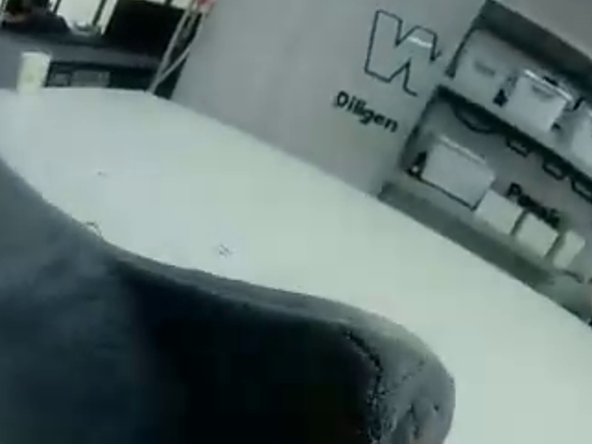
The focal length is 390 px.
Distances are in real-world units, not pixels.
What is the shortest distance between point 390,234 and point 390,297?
0.256 meters

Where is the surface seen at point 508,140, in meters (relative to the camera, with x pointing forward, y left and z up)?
(2.212, -1.327, 0.568)

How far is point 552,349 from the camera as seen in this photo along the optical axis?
51.7cm

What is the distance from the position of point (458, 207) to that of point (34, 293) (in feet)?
6.529

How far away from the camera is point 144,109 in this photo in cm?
86.4

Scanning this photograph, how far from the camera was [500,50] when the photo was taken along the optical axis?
2070 mm

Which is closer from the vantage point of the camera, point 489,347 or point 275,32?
point 489,347

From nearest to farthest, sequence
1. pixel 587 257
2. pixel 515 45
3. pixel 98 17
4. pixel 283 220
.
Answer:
pixel 283 220 → pixel 587 257 → pixel 515 45 → pixel 98 17

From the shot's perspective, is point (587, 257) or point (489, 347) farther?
point (587, 257)

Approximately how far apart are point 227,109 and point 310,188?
7.038ft

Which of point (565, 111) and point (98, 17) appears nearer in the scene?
point (565, 111)

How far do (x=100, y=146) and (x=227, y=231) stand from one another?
0.276m

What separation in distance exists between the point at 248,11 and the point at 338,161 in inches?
50.52

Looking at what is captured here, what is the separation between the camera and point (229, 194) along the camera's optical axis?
558mm

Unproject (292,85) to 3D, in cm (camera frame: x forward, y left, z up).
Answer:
(257.6, 4.9, 94.0)

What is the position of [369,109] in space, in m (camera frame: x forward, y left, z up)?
(2.487, -0.464, 0.755)

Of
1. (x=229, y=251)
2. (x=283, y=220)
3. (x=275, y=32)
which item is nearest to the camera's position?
(x=229, y=251)

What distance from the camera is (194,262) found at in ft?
1.163

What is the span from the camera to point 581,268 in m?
0.998

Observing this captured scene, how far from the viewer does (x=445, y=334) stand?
42.0 cm

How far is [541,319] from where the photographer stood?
2.080ft

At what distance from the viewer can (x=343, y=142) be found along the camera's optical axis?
2579 millimetres

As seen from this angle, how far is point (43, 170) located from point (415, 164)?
2065 millimetres
